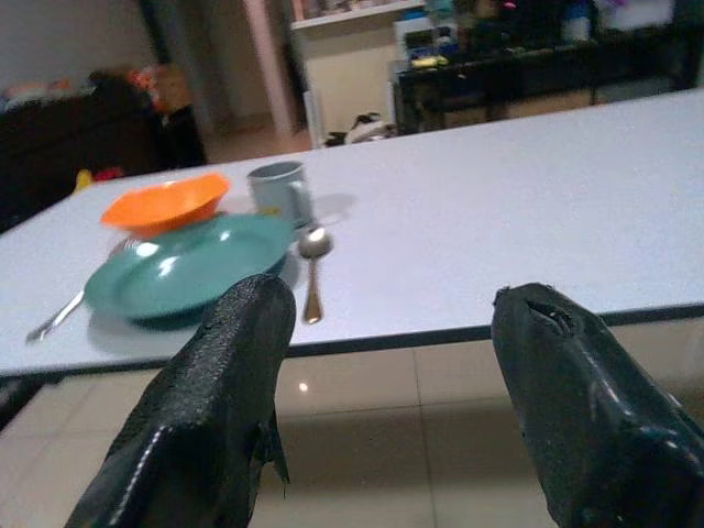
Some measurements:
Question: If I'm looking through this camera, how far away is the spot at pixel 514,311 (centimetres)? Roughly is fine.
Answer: It's 9 cm away.

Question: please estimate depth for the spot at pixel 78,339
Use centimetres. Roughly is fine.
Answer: Its depth is about 44 cm.

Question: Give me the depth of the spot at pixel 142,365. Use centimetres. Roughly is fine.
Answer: The depth is 40 cm.

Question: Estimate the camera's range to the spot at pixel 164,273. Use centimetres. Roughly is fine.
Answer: Looks like 52 cm.

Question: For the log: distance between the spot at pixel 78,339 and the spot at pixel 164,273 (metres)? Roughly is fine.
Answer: My estimate is 0.11 m.

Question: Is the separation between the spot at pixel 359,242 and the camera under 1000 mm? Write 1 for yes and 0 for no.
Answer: 1

